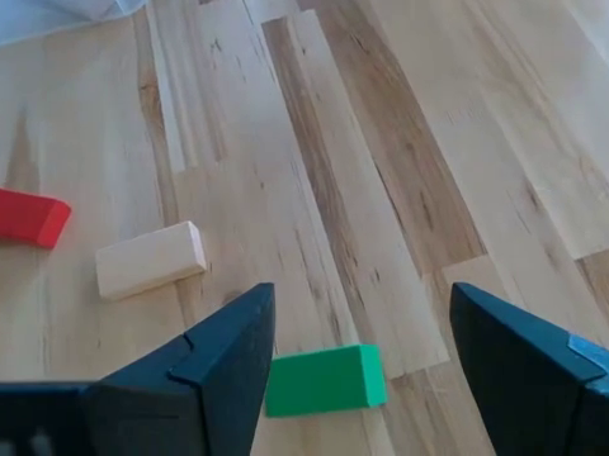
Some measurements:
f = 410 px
How far is the spot at pixel (60, 186) to the spot at pixel (94, 336)? In cm, please. A rough figure will do.
Straight line: 11 centimetres.
How far back from the lens is the spot at pixel (60, 186)? In cm, please. A rough figure will do.
That's 30 centimetres.
Where along the depth axis is the spot at pixel (553, 105), counting from the camera? In cm, please. A rough figure will do.
Roughly 27 centimetres from the viewpoint.
Estimate depth: the spot at pixel (94, 336). In cm, please. A rough figure will do.
The camera is 25 centimetres from the spot at pixel (94, 336).
What's the distance to the spot at pixel (98, 317) from the camera position? In cm, please. A rough figure will do.
Approximately 26 centimetres.
